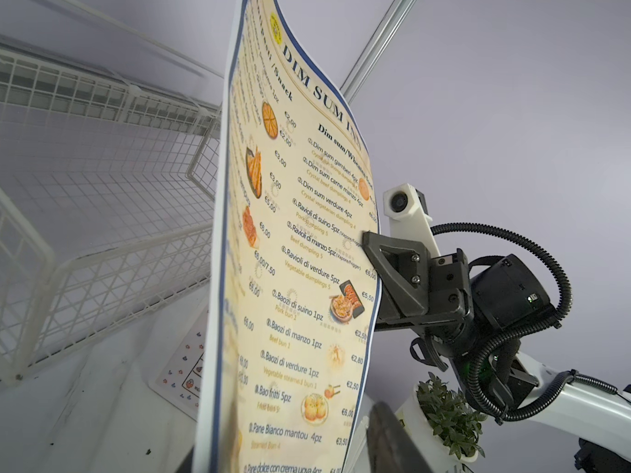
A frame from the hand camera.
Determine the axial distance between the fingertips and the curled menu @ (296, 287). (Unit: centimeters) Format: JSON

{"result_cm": 10}

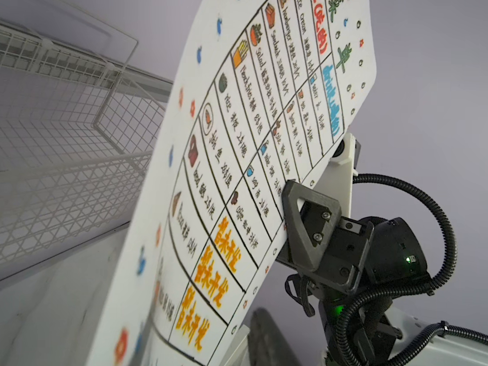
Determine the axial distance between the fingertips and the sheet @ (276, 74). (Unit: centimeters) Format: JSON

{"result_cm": 11}

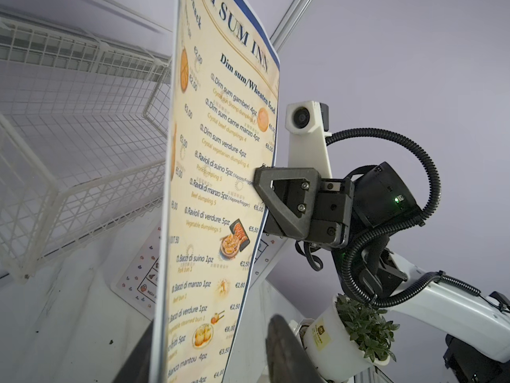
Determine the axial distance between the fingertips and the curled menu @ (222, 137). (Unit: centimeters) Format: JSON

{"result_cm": 12}

